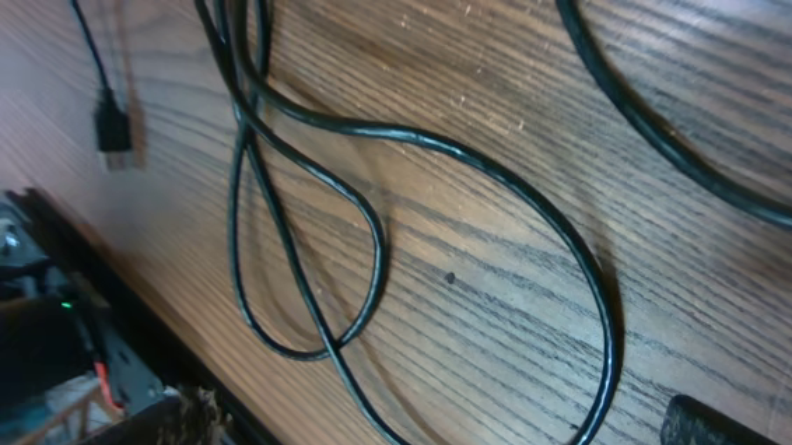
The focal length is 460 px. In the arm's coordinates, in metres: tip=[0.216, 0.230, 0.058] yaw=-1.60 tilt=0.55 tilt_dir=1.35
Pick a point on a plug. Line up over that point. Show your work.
Plug: pixel (109, 119)
Spot straight below the gripper: (551, 297)
Error right in the picture ≈ -0.269 m
Error up in the picture ≈ 0.050 m
Picture right, in the arm's axes = (cos(yaw), sin(yaw)) = (cos(-1.60), sin(-1.60)) = (-0.029, -1.000)
Picture up, in the arm's axes = (-sin(yaw), cos(yaw)) = (1.000, -0.029)
Move = error right · picture right + error up · picture up = -0.269 · (-0.029, -1.000) + 0.050 · (1.000, -0.029) = (0.058, 0.268) m
New position = tip + move = (0.216, 0.230) + (0.058, 0.268) = (0.274, 0.498) m
Distance to move = √(0.058² + 0.268²) = 0.274 m
Lined up before the move (within 0.02 m)? 0.274 ≥ 0.02, so no
